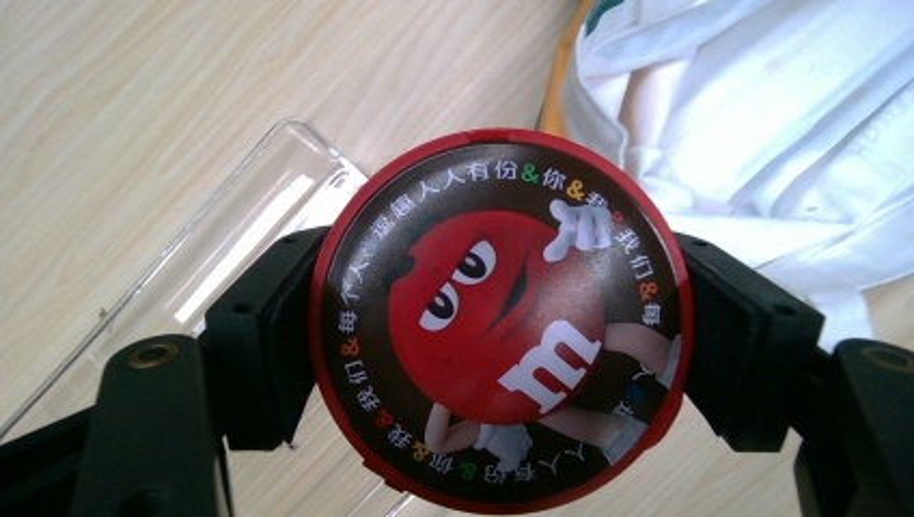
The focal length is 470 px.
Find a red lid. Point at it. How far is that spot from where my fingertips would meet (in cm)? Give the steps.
Where the fingertips would meet: at (498, 266), depth ~ 11.2 cm
Red lid: at (503, 296), depth ~ 7.9 cm
Forward = object depth - fingertip depth = 7.9 - 11.2 = -3.3 cm
Right of the fingertips ~ -0.2 cm
Down from the fingertips ~ 0.4 cm
Total distance = sqrt(forward**2 + right**2 + down**2) = sqrt((-3.3)**2 + (-0.2)**2 + 0.4**2) = 3.3 cm
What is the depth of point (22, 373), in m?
0.300
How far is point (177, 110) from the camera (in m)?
0.293
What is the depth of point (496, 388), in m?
0.080
